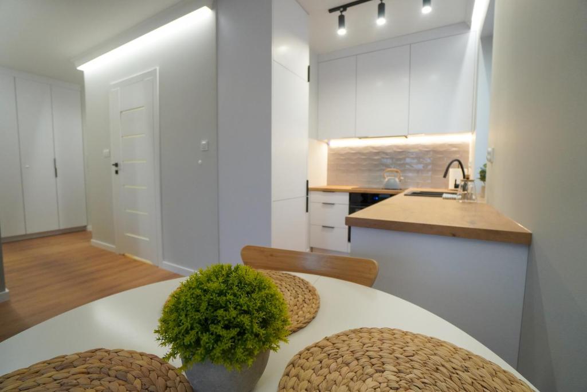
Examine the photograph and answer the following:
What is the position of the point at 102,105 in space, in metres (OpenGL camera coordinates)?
(-2.59, 1.22, -3.63)

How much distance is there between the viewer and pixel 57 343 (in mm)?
514

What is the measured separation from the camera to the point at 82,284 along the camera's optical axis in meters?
2.67

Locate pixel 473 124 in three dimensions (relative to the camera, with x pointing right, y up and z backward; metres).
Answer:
(1.90, 0.75, -2.82)

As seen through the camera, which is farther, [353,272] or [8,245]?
[8,245]

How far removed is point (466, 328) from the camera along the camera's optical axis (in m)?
1.04

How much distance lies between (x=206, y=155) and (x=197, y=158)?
0.13 metres

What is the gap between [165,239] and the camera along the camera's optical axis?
9.81 ft

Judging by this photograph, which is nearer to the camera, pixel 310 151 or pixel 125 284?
pixel 125 284

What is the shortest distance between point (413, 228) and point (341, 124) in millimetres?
2741

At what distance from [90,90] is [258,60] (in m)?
3.02

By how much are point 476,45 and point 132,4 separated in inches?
138

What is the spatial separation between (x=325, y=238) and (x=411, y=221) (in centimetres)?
241

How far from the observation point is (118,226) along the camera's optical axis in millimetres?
3549

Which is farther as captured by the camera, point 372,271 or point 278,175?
point 278,175

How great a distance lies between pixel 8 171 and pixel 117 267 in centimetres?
277

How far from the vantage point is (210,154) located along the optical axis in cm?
256

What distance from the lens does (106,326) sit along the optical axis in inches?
22.7

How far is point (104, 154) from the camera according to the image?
3682 mm

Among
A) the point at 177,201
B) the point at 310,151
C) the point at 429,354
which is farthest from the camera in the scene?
the point at 310,151

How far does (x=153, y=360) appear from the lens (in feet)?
1.35

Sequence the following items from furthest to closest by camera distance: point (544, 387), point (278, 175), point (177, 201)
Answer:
point (177, 201), point (278, 175), point (544, 387)

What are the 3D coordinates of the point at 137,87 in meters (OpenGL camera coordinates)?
(-1.82, 1.27, -3.13)
